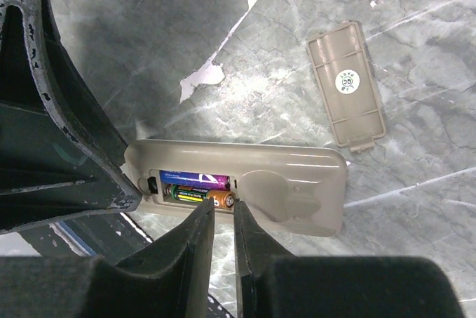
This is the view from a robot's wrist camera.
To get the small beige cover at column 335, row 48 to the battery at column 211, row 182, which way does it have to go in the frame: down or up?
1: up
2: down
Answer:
2
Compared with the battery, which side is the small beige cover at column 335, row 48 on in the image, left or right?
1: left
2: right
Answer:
2
